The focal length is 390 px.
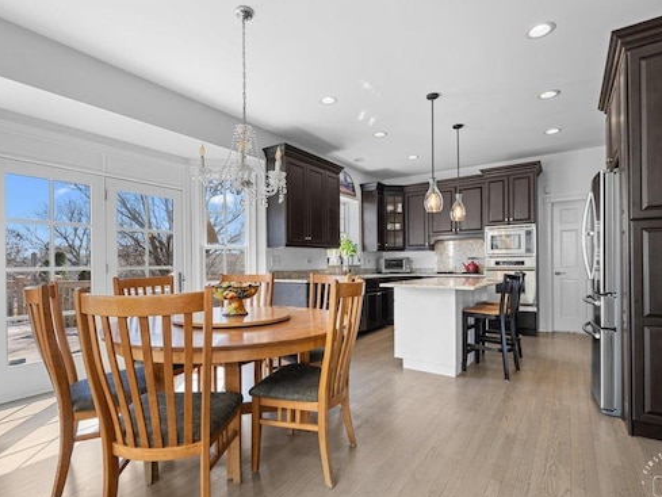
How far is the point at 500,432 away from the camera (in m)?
2.50

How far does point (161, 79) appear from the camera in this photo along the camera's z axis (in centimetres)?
332

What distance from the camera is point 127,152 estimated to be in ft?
12.6

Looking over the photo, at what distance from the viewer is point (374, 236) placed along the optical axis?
22.6ft

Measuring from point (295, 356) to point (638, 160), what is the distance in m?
2.90

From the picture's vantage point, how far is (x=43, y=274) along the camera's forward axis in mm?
3267

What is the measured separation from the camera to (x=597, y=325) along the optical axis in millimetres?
2908

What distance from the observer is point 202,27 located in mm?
2608

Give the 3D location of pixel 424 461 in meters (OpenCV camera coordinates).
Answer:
(0.51, 1.17, 2.15)

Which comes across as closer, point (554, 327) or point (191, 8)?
point (191, 8)

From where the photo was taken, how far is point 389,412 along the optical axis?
2850 millimetres

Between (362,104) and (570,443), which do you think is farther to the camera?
(362,104)

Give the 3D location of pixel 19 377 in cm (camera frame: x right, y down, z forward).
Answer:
(-251, 104, 306)

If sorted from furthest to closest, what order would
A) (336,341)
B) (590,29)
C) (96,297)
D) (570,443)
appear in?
(590,29) → (570,443) → (336,341) → (96,297)

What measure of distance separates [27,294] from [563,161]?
6451 millimetres

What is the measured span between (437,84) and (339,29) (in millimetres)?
1266

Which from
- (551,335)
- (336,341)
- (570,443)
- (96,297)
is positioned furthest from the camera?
(551,335)

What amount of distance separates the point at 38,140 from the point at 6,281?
1.18m

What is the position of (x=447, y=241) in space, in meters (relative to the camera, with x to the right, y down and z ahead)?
(1.99, -0.11, 6.87)

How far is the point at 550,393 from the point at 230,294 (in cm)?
270

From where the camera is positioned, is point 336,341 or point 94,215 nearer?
point 336,341

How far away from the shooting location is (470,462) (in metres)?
2.13

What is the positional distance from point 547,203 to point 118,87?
5679 mm
